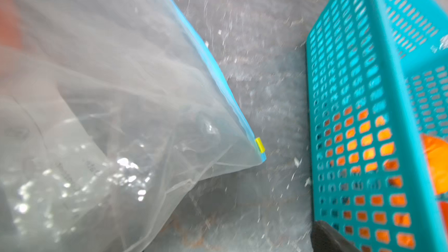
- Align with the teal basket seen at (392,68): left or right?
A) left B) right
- B)
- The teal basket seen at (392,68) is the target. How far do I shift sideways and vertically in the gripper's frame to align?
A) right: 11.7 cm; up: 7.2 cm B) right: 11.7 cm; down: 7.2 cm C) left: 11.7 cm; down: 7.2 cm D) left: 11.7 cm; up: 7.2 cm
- A)
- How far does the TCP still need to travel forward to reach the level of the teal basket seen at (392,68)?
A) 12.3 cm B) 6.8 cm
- B)
